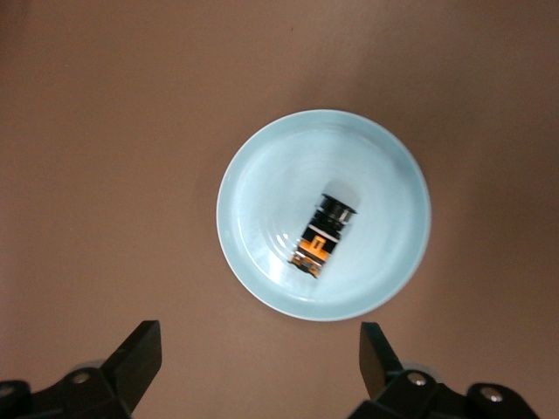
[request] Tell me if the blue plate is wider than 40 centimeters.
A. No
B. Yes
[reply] A
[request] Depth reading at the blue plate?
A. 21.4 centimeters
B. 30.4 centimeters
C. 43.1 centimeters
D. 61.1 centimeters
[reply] B
